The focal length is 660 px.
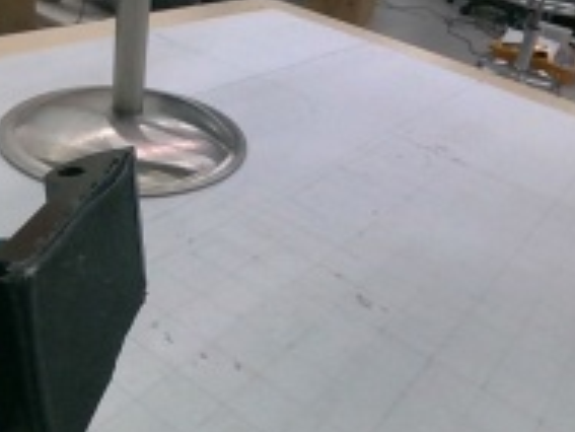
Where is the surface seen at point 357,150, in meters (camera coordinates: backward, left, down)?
(-0.449, -0.048, -0.045)

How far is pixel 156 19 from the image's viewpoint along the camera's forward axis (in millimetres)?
625

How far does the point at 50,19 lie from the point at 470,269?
2.377 meters

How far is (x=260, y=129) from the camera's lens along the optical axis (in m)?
0.453

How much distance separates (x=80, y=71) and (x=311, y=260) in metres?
0.264

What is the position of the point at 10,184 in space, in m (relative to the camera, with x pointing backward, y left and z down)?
(-0.348, 0.144, -0.017)

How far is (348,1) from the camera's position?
2.987 m

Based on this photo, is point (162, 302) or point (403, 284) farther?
point (403, 284)

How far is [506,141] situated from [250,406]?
0.342 m

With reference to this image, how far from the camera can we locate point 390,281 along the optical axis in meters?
0.326

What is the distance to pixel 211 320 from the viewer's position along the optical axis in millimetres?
284

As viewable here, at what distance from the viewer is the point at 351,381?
267mm

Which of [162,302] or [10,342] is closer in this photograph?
[10,342]

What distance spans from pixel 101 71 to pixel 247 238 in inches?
9.11

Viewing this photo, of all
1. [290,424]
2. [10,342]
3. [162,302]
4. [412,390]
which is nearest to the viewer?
[10,342]

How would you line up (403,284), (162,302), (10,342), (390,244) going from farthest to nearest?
(390,244) → (403,284) → (162,302) → (10,342)

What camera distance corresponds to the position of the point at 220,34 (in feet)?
2.034

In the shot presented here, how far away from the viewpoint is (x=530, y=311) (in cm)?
32.3

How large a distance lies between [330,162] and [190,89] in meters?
0.135

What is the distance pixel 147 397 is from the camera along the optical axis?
0.245m

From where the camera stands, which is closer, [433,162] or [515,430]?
[515,430]

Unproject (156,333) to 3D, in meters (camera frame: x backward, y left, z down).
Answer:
(-0.273, 0.053, 0.047)

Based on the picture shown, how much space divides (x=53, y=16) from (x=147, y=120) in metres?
2.265
